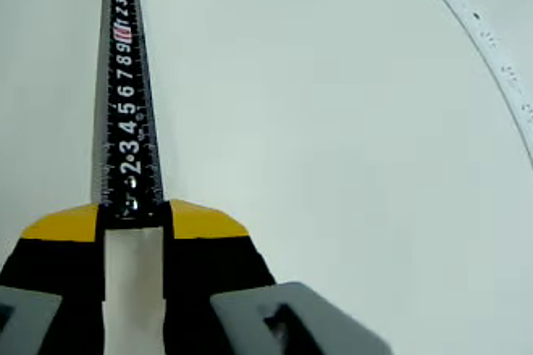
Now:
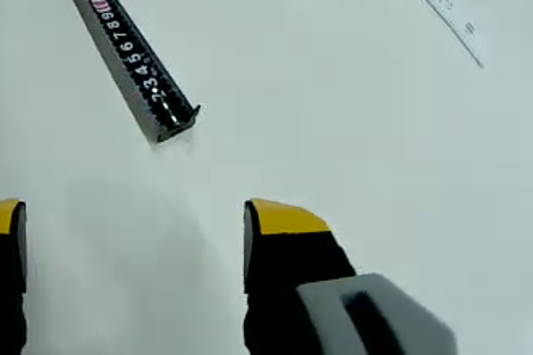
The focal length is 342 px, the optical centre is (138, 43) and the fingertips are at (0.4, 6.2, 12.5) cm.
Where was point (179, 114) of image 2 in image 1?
[143, 201]
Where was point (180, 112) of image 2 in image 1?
[145, 199]
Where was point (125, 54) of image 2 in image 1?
[118, 99]
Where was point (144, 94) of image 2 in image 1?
[112, 158]
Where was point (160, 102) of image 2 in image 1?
[128, 176]
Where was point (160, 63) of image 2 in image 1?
[154, 128]
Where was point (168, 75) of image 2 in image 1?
[156, 145]
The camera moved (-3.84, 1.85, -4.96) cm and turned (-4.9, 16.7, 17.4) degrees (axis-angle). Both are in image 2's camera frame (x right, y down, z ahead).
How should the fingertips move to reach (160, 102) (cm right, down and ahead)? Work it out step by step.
In image 1: (128, 176)
Lens distortion: small
Corrected for the turn = (128, 176) rotated by (4.9, -16.7, -17.4) degrees = (65, 160)
Disparity in x = 65 - 160 = -95 px
Pixels from centre = 65 - 138 = -73 px
Depth = (focal length · move right - pixels from centre · move ahead) / disparity = (342 · (-3.84) - (-73) · (-4.96)) / (-95) = (-1313.28 - 362.08) / (-95) = -1675.36 / (-95) = 17.6 cm
Right of the camera = (x - centre x) · depth / focal length = (160 - 138) · 17.6 / 342 = 1.1 cm
Down from the camera = (y - centre y) · depth / focal length = (102 - 43) · 17.6 / 342 = 3.0 cm
From the fingertips = (right, down, depth) - fingertips = (1.1, 3.0, 17.6) - (0.4, 6.2, 12.5) = (0.7, -3.2, 5.1) cm
Between the fingers? no
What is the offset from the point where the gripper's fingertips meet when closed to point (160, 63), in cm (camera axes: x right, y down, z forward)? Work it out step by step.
In image 1: (154, 128)
Lens distortion: small
Corrected for the turn = (154, 128) rotated by (4.9, -16.7, -17.4) degrees = (75, 106)
Disparity in x = 75 - 160 = -85 px
Pixels from centre = 75 - 138 = -63 px
Depth = (focal length · move right - pixels from centre · move ahead) / disparity = (342 · (-3.84) - (-63) · (-4.96)) / (-85) = (-1313.28 - 312.48) / (-85) = -1625.76 / (-85) = 19.1 cm
Right of the camera = (x - centre x) · depth / focal length = (160 - 138) · 19.1 / 342 = 1.2 cm
Down from the camera = (y - centre y) · depth / focal length = (63 - 43) · 19.1 / 342 = 1.1 cm
From the fingertips = (right, down, depth) - fingertips = (1.2, 1.1, 19.1) - (0.4, 6.2, 12.5) = (0.8, -5.1, 6.6) cm
Between the fingers? no
